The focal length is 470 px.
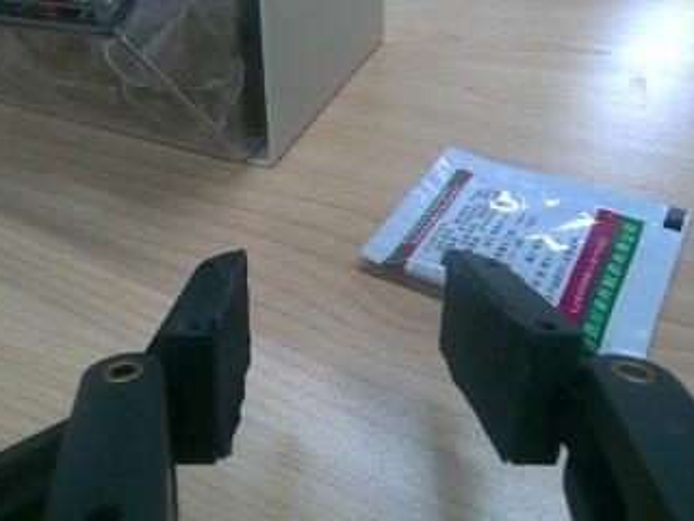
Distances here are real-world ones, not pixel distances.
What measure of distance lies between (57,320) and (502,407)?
0.149m

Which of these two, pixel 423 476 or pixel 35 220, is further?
pixel 35 220

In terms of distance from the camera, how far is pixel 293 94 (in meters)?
0.199

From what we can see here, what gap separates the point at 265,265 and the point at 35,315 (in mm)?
84

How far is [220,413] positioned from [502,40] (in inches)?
10.18

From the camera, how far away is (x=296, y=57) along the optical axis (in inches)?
7.61

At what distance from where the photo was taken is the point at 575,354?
0.070 meters

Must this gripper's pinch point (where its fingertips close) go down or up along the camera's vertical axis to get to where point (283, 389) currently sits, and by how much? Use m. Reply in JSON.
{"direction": "down", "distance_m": 0.031}

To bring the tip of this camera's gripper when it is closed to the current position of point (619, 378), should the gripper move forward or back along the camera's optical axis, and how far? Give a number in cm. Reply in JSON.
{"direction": "back", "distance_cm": 4.8}

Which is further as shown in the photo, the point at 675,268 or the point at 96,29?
the point at 675,268

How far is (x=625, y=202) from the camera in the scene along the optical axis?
0.550 feet

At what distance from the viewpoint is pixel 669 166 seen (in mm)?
186

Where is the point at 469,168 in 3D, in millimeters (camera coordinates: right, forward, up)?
(47, 186, 36)

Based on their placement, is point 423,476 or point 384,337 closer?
point 423,476

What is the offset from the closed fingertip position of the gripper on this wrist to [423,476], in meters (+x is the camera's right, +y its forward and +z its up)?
(0.020, 0.007, -0.048)

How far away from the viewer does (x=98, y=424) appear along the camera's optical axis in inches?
2.12

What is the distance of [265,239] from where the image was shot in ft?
0.575

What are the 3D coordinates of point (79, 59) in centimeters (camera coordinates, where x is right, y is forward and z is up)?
(-10.0, 16.6, 7.5)

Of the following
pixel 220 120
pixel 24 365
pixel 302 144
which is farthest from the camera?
pixel 302 144

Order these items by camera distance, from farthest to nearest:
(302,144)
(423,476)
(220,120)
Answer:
(302,144)
(220,120)
(423,476)

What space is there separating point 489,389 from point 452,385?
0.180 feet

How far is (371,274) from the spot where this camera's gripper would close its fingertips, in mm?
50

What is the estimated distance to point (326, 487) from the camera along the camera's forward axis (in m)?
0.119

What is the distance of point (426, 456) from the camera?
4.84 inches

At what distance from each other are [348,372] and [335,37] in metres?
0.159

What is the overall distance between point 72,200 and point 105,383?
0.169m

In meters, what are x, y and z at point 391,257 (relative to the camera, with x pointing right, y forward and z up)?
(0.014, 0.156, 0.001)
